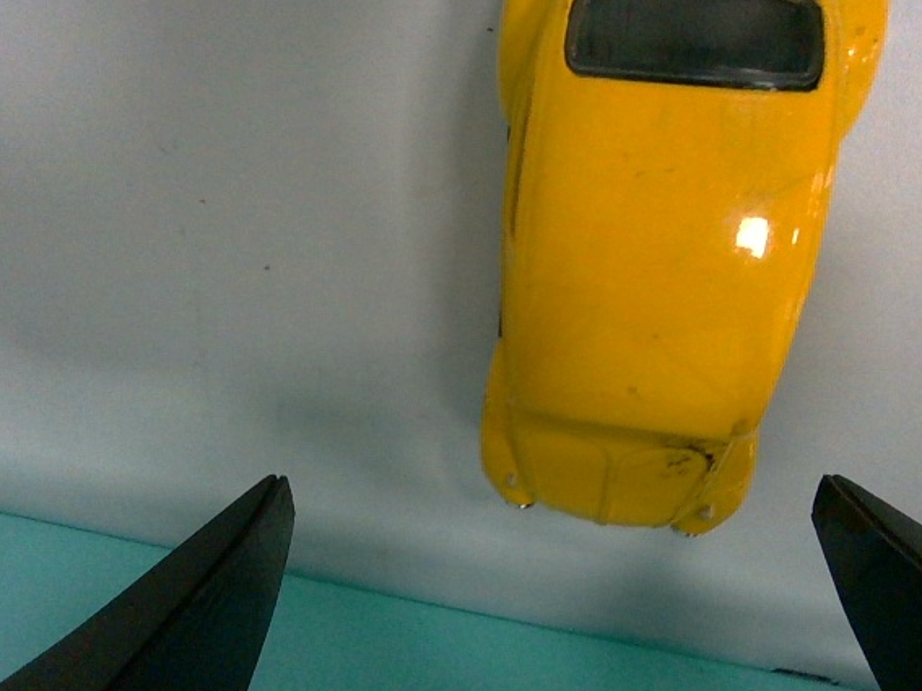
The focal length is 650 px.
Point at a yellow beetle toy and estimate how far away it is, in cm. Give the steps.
Pixel: (685, 86)
Endpoints: (502, 226), (819, 241)
Apparent span = √((819 − 502)² + (241 − 226)²) = 317 px
True span ≈ 3.6 cm
Depth = focal length × true span ÷ apparent span = 650 × 3.6 ÷ 317 = 7.4 cm
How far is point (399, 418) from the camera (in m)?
0.14
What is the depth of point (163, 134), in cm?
12.2
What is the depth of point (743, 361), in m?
0.07
